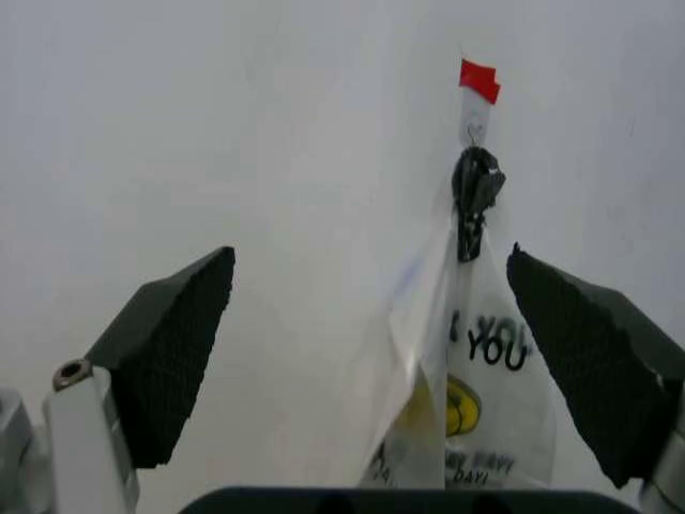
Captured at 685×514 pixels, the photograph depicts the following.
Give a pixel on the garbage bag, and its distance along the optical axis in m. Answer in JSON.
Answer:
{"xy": [413, 321], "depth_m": 0.399}

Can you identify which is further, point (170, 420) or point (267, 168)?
point (267, 168)

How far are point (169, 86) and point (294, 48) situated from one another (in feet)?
0.451

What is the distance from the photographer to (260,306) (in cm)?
41.7

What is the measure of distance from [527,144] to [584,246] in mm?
159

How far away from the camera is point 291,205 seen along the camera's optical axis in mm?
410

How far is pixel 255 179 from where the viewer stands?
1.304 ft

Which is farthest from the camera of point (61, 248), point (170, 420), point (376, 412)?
point (376, 412)

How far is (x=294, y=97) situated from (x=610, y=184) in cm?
47.3

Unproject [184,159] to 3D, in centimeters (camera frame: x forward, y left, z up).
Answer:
(37.8, 17.0, 8.2)

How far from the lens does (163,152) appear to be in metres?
0.373

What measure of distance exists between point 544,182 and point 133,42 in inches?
20.62

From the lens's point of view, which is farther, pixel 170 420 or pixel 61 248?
pixel 61 248

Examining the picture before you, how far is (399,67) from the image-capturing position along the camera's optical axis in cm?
41.9

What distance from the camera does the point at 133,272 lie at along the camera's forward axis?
380 millimetres

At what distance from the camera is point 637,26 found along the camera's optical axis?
49.0 centimetres

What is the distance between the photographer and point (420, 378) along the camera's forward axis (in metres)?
0.366

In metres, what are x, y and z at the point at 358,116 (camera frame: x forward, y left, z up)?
(0.415, -0.021, 0.128)
